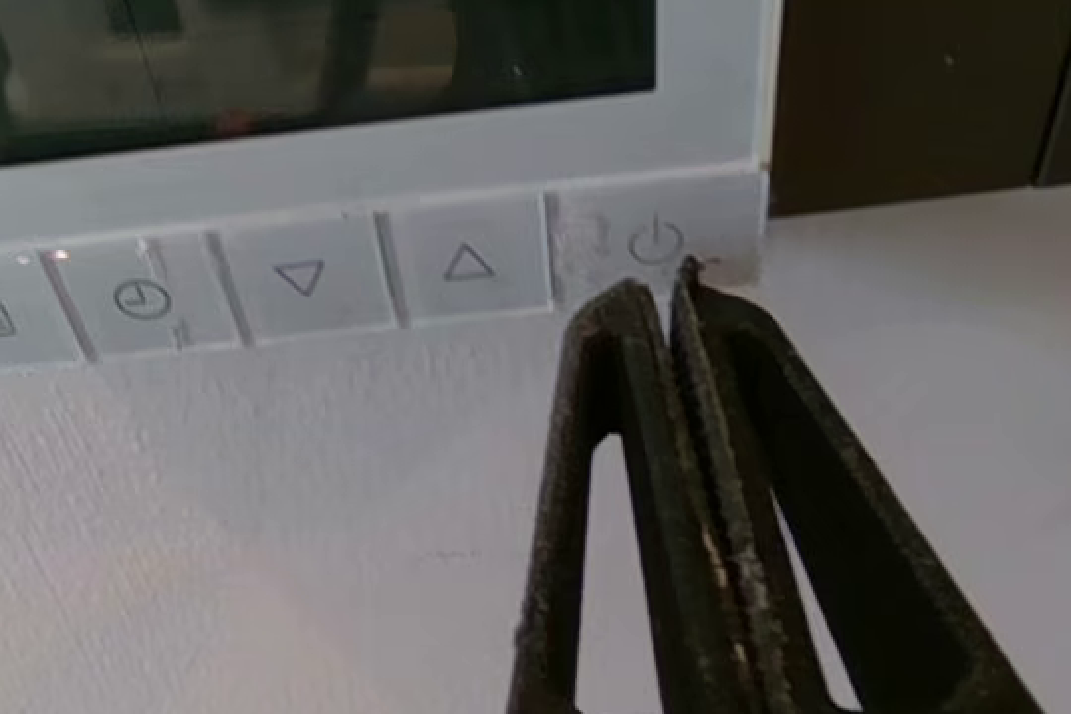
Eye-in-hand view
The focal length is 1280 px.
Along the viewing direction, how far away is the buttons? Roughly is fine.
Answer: ~13 centimetres
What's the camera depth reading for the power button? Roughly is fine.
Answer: ~12 centimetres
